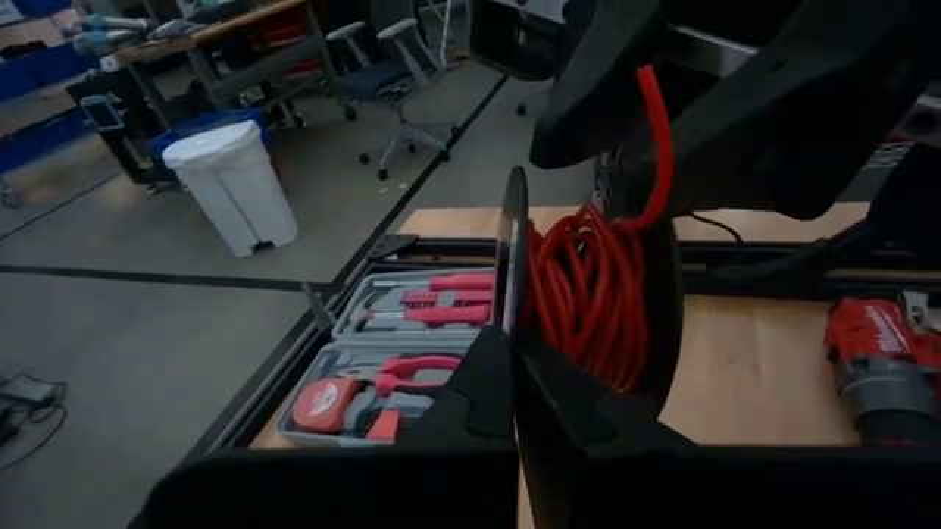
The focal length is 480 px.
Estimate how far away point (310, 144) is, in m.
3.835
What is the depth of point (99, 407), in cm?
184.4
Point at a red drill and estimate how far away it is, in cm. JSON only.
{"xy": [884, 340], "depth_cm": 35.4}
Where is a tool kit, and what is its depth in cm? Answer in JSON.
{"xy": [422, 307], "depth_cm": 57.3}
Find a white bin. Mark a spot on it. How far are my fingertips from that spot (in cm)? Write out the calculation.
Where the fingertips would meet: at (518, 352), depth ≈ 11.0 cm
White bin: at (221, 162), depth ≈ 222.4 cm
Ahead = object depth - fingertip depth = 222.4 - 11.0 = 211.4 cm
Right of the fingertips ≈ -119.6 cm
Down from the fingertips ≈ -51.9 cm
Straight-line distance = √(ahead² + right² + down²) = √(211.4² + (-119.6)² + (-51.9)²) = 248.4 cm
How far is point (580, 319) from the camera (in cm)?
11.7
